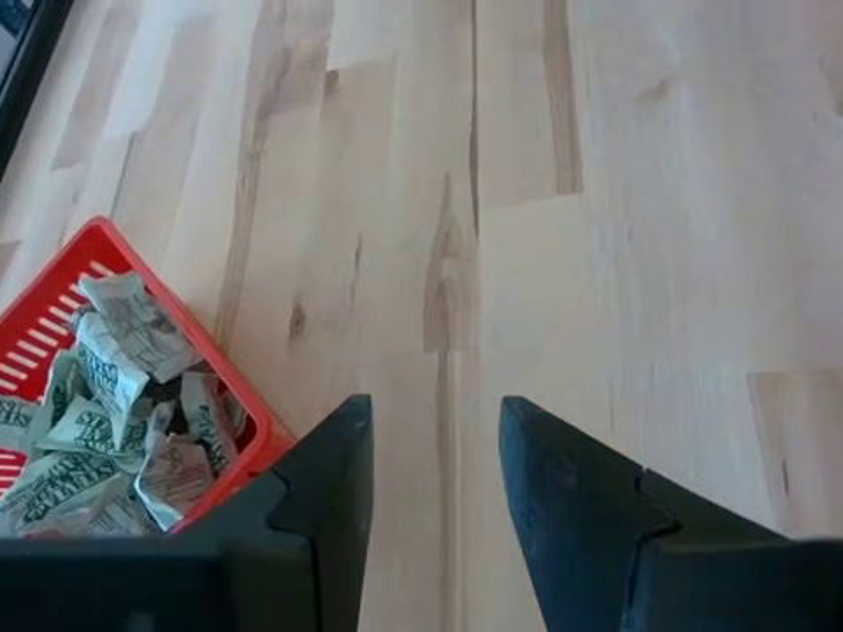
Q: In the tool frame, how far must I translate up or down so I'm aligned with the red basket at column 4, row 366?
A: down 5.3cm
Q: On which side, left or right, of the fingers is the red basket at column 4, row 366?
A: left
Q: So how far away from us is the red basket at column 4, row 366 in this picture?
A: 25.9cm
